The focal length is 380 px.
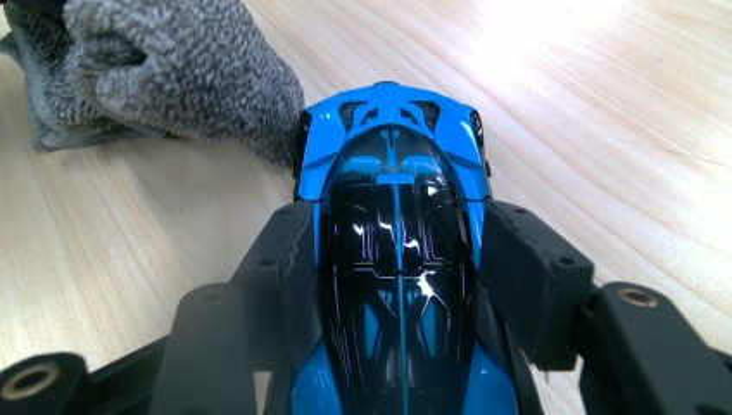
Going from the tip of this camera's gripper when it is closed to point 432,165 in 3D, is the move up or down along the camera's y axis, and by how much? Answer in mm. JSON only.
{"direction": "up", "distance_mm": 18}

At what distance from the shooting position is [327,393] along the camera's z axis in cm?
8.0

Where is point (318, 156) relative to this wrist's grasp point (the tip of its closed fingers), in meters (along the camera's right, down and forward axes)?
(-0.023, -0.022, 0.004)

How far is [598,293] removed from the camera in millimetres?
65

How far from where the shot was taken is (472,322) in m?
0.089

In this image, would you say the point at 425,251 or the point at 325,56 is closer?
the point at 425,251

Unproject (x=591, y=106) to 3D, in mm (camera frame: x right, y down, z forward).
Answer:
(102, -45, 168)

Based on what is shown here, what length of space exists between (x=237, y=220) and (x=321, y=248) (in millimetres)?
61

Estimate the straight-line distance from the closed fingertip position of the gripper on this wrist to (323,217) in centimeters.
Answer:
2.3

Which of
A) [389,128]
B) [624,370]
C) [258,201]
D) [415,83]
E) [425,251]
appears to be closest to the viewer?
[624,370]

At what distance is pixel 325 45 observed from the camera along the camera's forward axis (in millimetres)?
194

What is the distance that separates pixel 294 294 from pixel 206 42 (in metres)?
0.080

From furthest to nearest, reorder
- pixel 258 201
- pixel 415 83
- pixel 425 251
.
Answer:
pixel 415 83
pixel 258 201
pixel 425 251

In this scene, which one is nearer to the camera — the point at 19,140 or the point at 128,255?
the point at 128,255

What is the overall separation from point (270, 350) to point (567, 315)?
0.055 metres

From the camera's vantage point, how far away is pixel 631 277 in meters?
0.129

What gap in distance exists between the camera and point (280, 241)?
76 mm

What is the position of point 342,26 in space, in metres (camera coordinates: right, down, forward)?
(-0.012, -0.097, 0.201)

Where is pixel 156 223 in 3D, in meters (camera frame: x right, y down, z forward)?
(-0.081, 0.007, 0.145)

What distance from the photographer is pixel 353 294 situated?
89mm

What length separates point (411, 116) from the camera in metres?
0.128

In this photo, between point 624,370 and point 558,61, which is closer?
point 624,370

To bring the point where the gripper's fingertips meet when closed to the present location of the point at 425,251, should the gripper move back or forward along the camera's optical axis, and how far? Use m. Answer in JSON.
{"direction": "back", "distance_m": 0.021}

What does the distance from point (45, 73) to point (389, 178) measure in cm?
14.1

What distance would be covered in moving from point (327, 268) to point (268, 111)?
0.062 m

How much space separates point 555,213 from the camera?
14.2 cm
